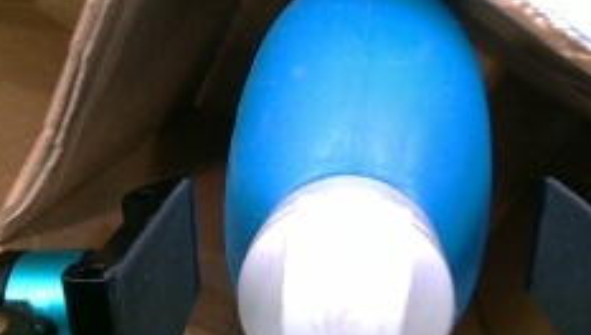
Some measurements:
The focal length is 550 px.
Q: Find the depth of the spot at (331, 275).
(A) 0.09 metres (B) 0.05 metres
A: A
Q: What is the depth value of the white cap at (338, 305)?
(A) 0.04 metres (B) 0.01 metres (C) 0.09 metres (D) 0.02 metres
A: C
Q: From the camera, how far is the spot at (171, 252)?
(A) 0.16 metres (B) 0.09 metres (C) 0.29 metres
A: B
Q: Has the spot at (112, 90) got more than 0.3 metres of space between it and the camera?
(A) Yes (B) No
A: B
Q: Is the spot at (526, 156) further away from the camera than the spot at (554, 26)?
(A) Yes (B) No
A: A
